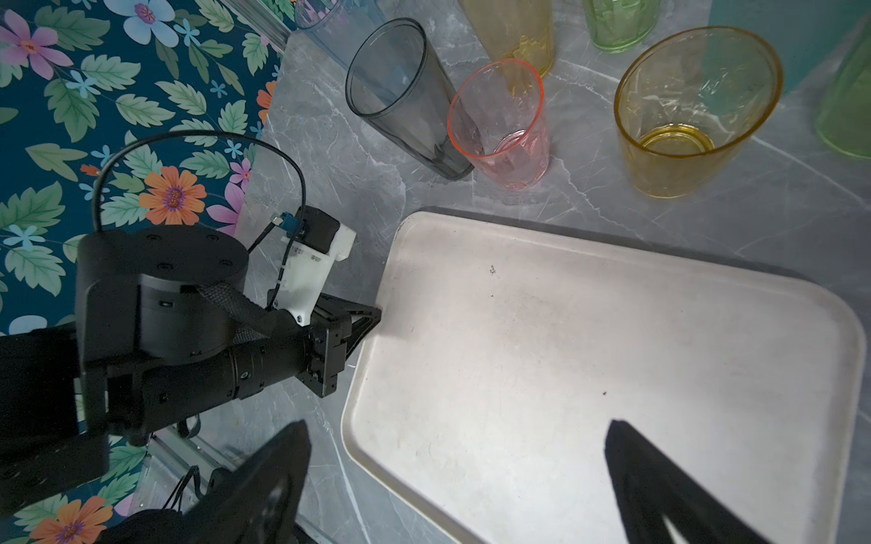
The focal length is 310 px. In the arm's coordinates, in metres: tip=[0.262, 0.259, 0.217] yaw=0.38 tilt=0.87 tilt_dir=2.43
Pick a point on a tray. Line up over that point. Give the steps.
Tray: at (540, 335)
Where the gripper would land: (564, 384)
Error right in the picture ≈ -0.017 m
Error up in the picture ≈ 0.040 m
Picture right, in the arm's axes = (cos(yaw), sin(yaw)) = (cos(0.38), sin(0.38)) = (0.929, 0.371)
Picture up, in the arm's axes = (-sin(yaw), cos(yaw)) = (-0.371, 0.929)
Move = error right * picture right + error up * picture up = -0.017 * (0.929, 0.371) + 0.040 * (-0.371, 0.929) = (-0.031, 0.031) m
Target = tip + move = (0.262, 0.259) + (-0.031, 0.031) = (0.231, 0.290) m
Distance to move = sqrt((-0.031)^2 + 0.031^2) = 0.044 m
Lined up before moving (within 0.02 m)? 0.044 >= 0.02, so no
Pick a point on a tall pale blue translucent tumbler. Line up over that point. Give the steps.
Tall pale blue translucent tumbler: at (337, 23)
Where the gripper would land: (564, 384)
Error right in the picture ≈ -0.169 m
Error up in the picture ≈ 0.332 m
Picture right, in the arm's axes = (cos(yaw), sin(yaw)) = (cos(0.38), sin(0.38)) = (0.929, 0.371)
Picture up, in the arm's axes = (-sin(yaw), cos(yaw)) = (-0.371, 0.929)
Move = error right * picture right + error up * picture up = -0.169 * (0.929, 0.371) + 0.332 * (-0.371, 0.929) = (-0.280, 0.246) m
Target = tip + move = (0.262, 0.259) + (-0.280, 0.246) = (-0.018, 0.505) m
Distance to move = sqrt((-0.280)^2 + 0.246^2) = 0.373 m
Lined up before moving (within 0.02 m)? 0.373 >= 0.02, so no
